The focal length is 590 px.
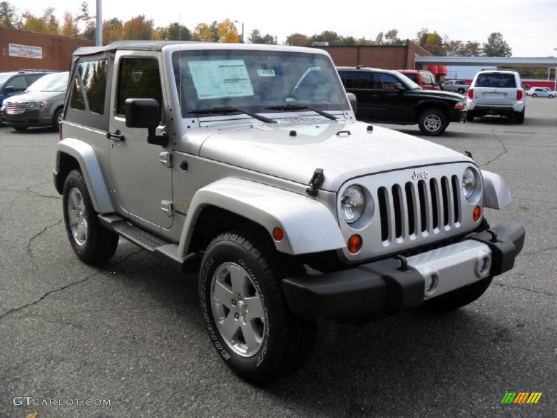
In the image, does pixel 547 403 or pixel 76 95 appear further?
pixel 76 95

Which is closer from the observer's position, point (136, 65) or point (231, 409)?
point (231, 409)

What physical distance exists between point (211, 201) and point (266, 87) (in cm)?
133

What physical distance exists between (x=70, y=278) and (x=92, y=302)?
0.63 meters

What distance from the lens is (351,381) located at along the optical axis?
10.9ft

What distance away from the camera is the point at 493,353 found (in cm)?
366

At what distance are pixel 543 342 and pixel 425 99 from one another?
1326 centimetres

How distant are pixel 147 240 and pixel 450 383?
2247mm

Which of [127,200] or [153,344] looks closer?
[153,344]

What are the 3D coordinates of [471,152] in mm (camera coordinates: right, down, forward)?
(4212, -1238, 12750)

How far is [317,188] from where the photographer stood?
9.68ft

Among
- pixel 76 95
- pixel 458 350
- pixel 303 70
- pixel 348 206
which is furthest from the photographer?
pixel 76 95

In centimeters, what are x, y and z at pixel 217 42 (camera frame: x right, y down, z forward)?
(-47, -128, 449)

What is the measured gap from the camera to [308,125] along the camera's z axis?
413 cm

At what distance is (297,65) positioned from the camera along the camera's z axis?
4480mm

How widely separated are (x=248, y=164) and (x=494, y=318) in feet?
7.07

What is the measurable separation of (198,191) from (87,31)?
6922 centimetres

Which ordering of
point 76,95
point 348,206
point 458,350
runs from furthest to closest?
point 76,95
point 458,350
point 348,206

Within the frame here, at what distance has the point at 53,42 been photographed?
42.8 meters

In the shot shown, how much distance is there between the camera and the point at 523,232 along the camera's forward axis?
145 inches

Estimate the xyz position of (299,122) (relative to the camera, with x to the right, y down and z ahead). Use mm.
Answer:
(156, -628, 4238)

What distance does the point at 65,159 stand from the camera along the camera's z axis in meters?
5.42

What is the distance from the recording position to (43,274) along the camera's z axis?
5.07 m
